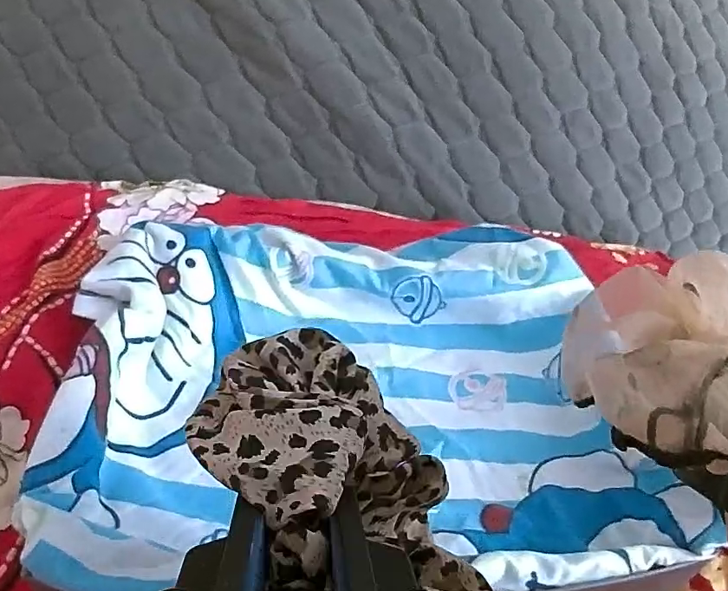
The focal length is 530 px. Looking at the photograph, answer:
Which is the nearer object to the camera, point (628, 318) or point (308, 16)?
point (628, 318)

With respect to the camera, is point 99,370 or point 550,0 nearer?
point 99,370

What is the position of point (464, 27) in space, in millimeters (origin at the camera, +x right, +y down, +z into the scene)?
(112, -286, 514)

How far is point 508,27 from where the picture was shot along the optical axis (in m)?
0.521

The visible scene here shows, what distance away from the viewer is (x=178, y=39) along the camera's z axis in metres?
0.463

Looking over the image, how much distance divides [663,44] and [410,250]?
0.498 metres

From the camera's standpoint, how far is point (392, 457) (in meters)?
0.121

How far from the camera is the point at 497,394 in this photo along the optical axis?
12.18 inches

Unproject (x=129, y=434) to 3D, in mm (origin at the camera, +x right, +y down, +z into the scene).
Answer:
(-110, 64, 230)

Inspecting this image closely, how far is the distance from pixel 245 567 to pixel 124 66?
1.694ft

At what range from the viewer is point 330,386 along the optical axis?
13.6cm

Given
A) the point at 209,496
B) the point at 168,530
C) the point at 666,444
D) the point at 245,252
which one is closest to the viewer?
the point at 666,444

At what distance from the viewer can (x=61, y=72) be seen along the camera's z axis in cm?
44.4

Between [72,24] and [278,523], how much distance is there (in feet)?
1.742

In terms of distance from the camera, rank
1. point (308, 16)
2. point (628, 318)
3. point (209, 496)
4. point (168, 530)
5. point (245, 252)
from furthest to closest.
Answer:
point (308, 16) → point (245, 252) → point (209, 496) → point (168, 530) → point (628, 318)

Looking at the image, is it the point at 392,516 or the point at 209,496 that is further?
the point at 209,496

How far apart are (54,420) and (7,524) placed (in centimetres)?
5.9

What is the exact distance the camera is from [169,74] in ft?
1.561

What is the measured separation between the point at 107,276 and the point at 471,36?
44.7cm

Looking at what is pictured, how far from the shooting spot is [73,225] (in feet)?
1.173

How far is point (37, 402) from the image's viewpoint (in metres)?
0.228

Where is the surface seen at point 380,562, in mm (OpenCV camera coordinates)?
(4, 48, 89)

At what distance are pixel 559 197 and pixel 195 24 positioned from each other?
44.6 cm
